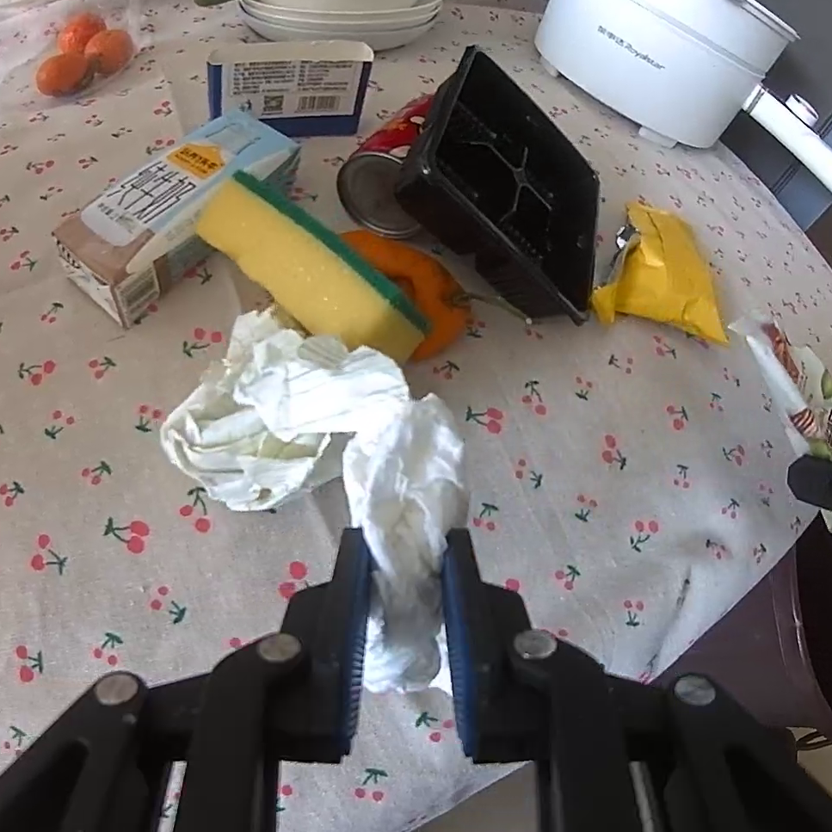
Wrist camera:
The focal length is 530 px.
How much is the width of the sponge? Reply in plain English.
Something like 3.0cm.
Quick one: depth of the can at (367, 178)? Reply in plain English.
Depth: 24.0cm.
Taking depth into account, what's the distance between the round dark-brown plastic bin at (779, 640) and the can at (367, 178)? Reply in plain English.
It comes to 36.4cm.
